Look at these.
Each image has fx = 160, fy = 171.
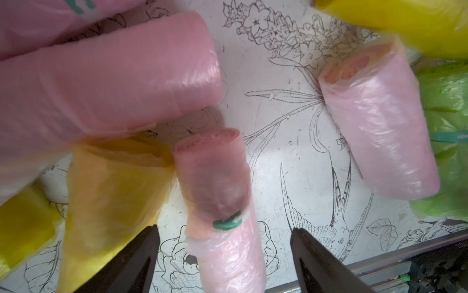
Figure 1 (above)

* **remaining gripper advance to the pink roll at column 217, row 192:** 1.6 centimetres
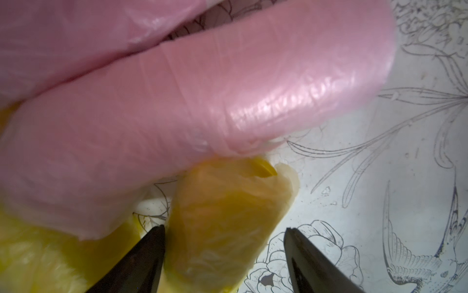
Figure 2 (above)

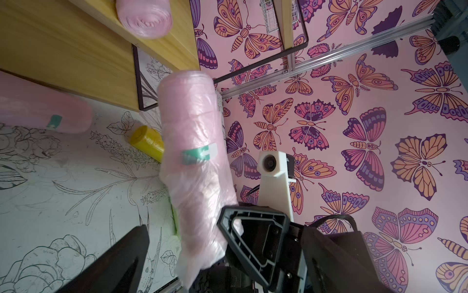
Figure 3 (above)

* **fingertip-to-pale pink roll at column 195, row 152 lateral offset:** Left by 2.2 centimetres
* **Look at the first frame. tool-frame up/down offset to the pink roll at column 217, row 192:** Up by 1.6 centimetres
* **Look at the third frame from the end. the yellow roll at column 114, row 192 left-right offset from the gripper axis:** Left by 5.9 centimetres
